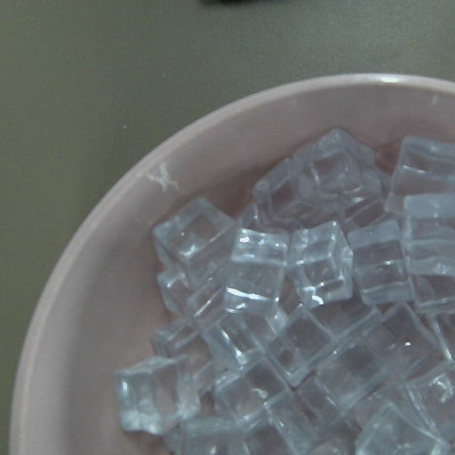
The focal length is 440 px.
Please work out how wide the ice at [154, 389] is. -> 27 millimetres
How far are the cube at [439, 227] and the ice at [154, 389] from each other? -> 118 millimetres
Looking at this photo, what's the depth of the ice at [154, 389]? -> 162 millimetres
